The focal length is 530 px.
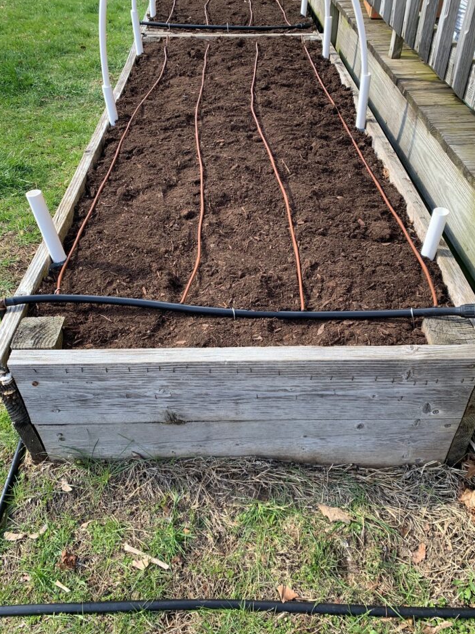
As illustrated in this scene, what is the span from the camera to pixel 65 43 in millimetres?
6770

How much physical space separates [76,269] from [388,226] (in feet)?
5.17

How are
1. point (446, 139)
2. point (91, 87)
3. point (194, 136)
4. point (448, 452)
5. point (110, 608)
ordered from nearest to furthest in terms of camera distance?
point (110, 608) < point (448, 452) < point (446, 139) < point (194, 136) < point (91, 87)

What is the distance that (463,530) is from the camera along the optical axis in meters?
1.99

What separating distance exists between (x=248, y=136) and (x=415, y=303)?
6.08ft

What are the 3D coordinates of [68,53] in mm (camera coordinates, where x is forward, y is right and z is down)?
(6567, -2067, -3226)

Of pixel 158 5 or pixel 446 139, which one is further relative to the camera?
pixel 158 5

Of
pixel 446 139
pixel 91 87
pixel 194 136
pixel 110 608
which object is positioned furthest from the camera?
pixel 91 87

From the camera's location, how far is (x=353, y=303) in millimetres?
2306

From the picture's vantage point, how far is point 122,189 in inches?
122

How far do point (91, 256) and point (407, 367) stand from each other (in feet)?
5.25

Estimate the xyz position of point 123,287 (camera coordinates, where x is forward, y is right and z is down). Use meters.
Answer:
(2.46, -0.52, -0.14)

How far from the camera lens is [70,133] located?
491cm

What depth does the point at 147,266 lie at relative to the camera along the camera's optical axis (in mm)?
2578

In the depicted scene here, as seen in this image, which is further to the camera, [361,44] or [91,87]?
[91,87]

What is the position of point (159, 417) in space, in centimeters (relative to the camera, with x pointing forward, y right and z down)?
(206, -30, 39)

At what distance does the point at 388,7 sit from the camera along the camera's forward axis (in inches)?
147

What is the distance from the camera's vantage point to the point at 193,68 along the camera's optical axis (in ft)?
14.9

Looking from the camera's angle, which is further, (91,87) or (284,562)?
(91,87)

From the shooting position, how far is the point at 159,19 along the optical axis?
5535 mm

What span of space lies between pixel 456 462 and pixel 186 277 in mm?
1442

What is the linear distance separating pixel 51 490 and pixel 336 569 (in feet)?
3.80

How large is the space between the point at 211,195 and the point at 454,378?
1.73 metres
